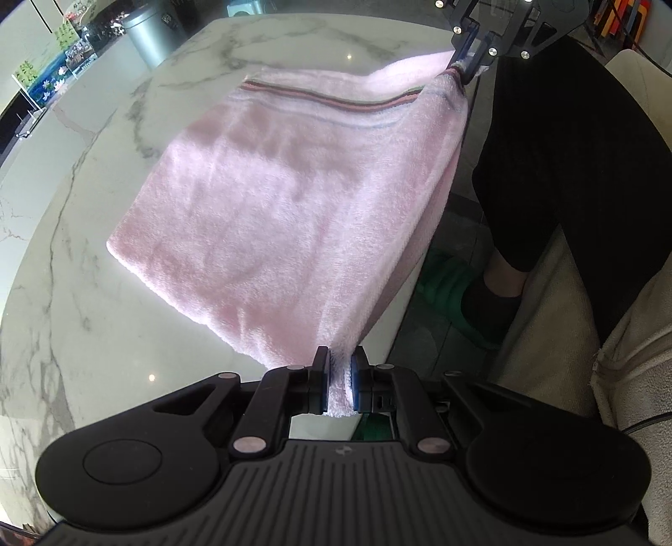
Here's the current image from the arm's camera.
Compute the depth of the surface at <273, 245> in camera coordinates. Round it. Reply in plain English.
Estimated at 8 in.
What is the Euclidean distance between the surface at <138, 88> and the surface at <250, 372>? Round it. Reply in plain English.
Close to 19 in.
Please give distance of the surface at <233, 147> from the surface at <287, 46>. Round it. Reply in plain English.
I get 9 in.
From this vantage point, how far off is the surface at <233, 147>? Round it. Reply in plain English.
Approximately 10 in.
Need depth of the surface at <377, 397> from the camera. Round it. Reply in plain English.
Somewhere near 4 in.
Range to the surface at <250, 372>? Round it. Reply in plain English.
Somewhere near 8 in.
